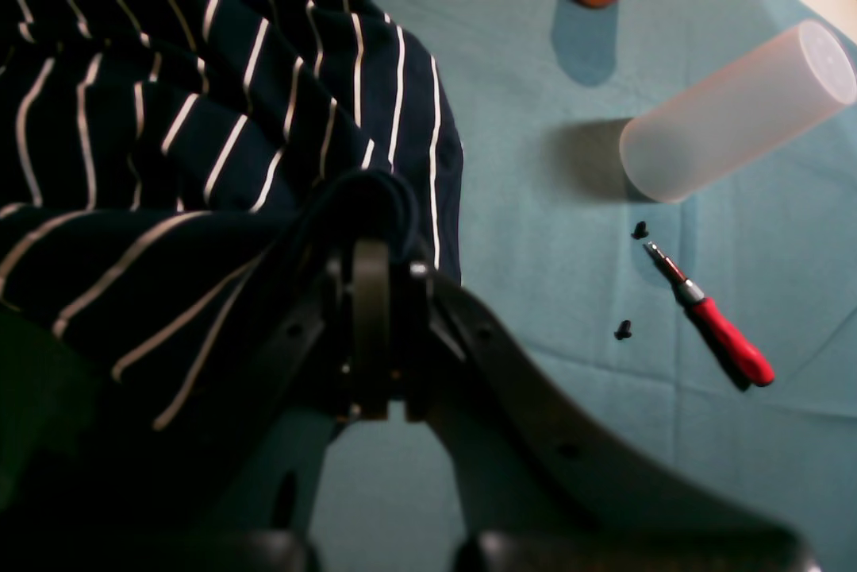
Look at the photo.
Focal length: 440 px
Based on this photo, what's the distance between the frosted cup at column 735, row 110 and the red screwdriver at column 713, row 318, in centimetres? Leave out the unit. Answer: 16.2
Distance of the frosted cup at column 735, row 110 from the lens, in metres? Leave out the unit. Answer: 0.296
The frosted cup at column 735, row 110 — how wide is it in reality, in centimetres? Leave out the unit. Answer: 6.9
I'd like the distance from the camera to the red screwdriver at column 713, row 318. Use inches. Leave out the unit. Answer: 14.1
